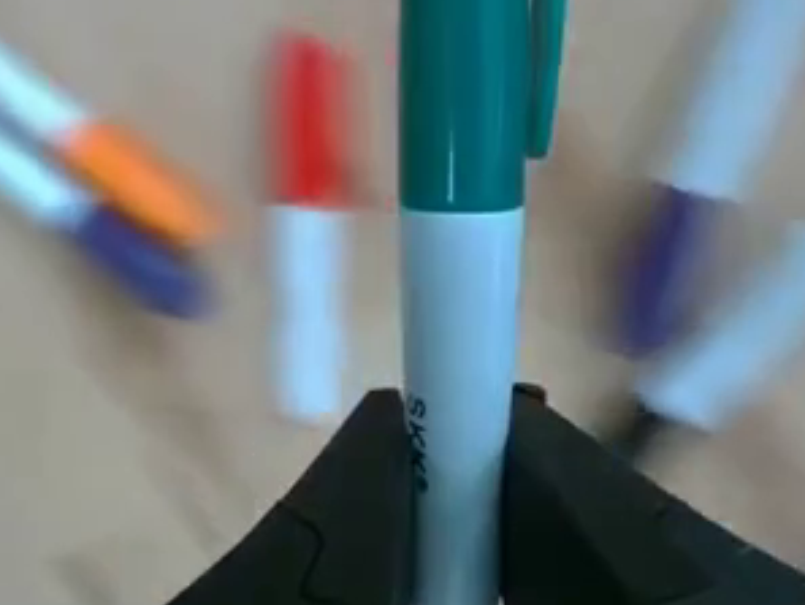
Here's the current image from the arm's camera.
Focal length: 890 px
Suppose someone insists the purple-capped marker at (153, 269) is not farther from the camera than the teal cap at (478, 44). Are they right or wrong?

wrong

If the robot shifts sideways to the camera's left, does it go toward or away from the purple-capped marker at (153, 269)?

toward

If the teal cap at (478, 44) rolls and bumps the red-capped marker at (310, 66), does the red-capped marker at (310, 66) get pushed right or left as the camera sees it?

left

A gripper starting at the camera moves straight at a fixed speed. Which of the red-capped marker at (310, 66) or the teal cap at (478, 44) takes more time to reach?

the red-capped marker

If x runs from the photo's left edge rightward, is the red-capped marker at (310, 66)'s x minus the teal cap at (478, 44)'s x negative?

yes

